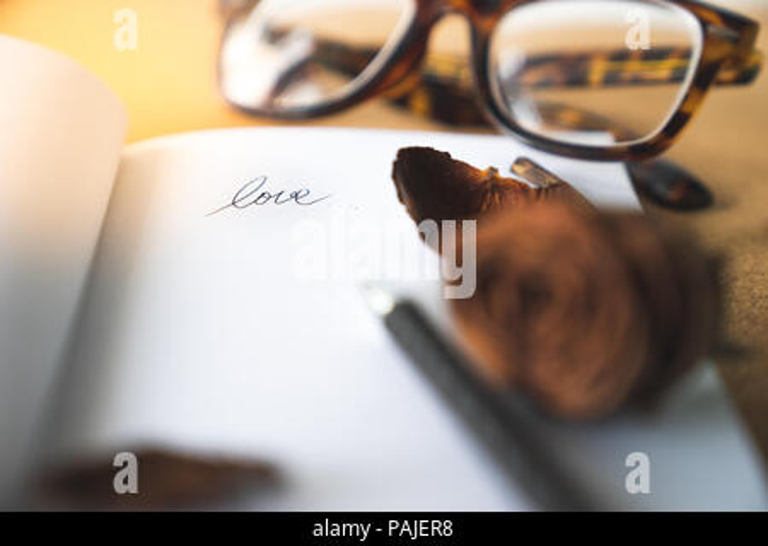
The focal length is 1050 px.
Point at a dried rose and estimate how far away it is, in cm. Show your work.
Pixel: (586, 306)
Opposite edges: (453, 302), (715, 316)
Span in pixels = sqrt((715 - 453)^2 + (316 - 302)^2) = 262 px
Actual span: about 4.1 cm
Depth = focal length * actual span / span in pixels = 1050 * 4.1 / 262 = 16.4 cm
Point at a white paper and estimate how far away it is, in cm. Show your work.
Pixel: (309, 338)
Opposite edges: (99, 261), (755, 487)
Span in pixels = sqrt((755 - 99)^2 + (487 - 261)^2) = 694 px
Actual span: about 13.1 cm
Depth = focal length * actual span / span in pixels = 1050 * 13.1 / 694 = 19.8 cm
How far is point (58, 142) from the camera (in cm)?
21.8
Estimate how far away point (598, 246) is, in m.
0.161
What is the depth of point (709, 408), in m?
0.184
